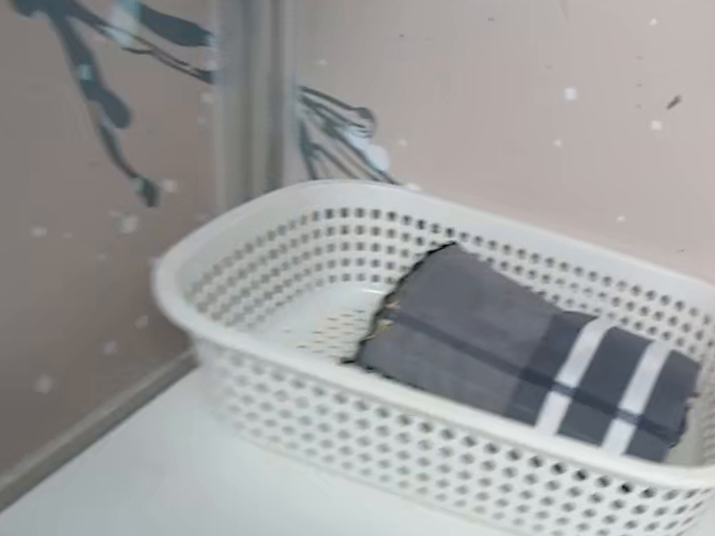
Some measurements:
| the pillowcase at (531, 369) depth value | 427 mm |
| the point at (555, 7) depth value | 487 mm |
| the point at (543, 524) depth value | 363 mm |
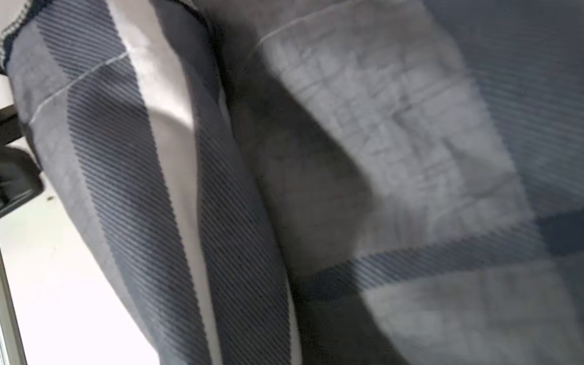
| the grey plaid pillowcase at (464, 182) depth value | 92 mm |
| the point at (274, 25) depth value | 107 mm |
| the point at (557, 264) depth value | 86 mm |
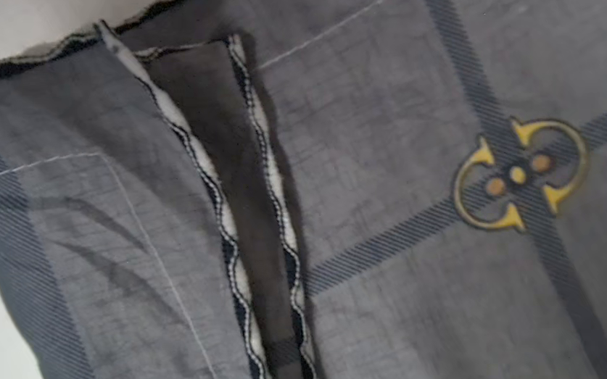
| the wavy hems at (293, 260) depth value | 158 mm |
| the point at (420, 21) depth value | 149 mm |
| the point at (558, 264) depth value | 131 mm |
